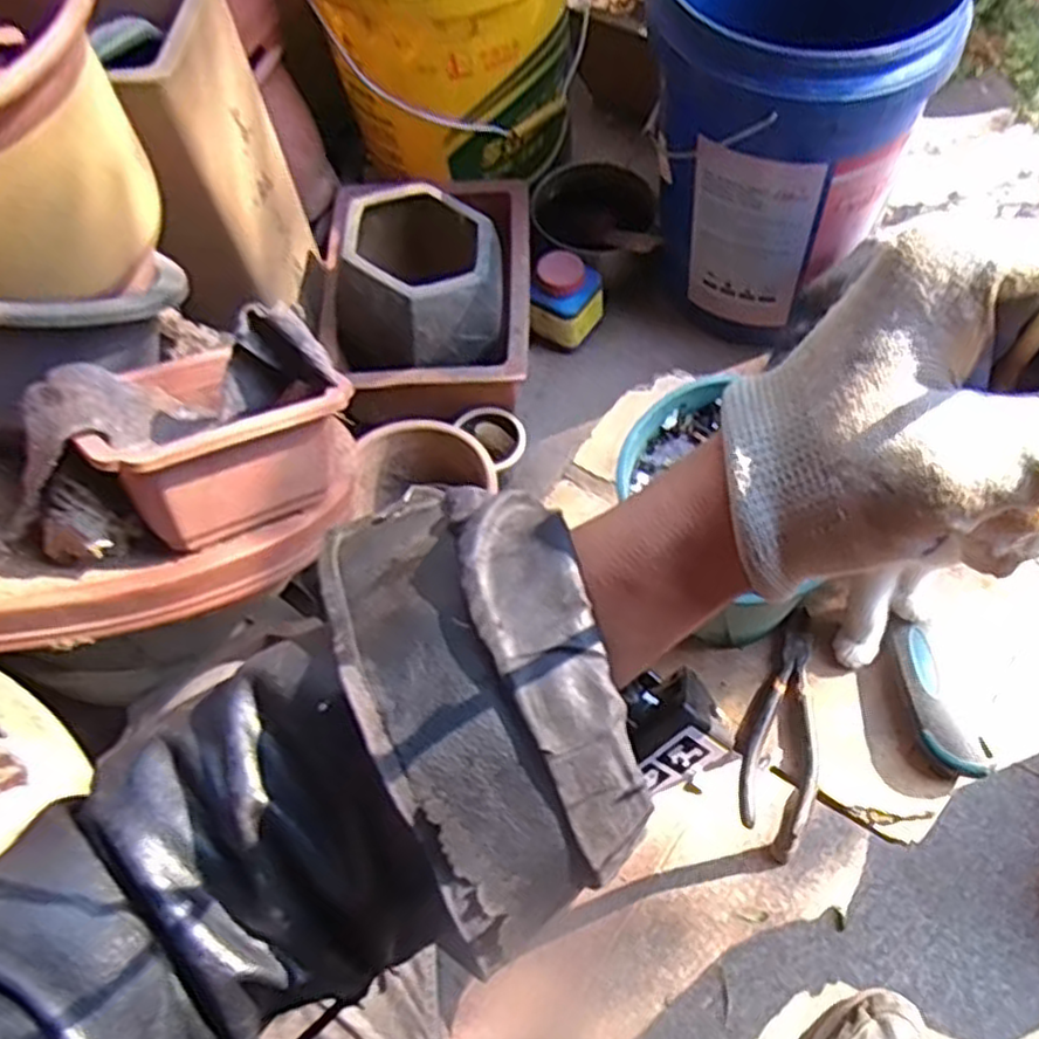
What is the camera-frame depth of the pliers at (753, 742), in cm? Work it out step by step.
Opposite edges: (778, 629), (785, 865)
Real size parallel to the image plane: about 15.5 cm
Size in pixels = sqrt((785 - 778)^2 + (865 - 629)^2) = 236 px
Focal length: about 820 px
Distance from the camera = focal length * real size / size in pixels = 820 * 15.5 / 236 = 53.9 cm
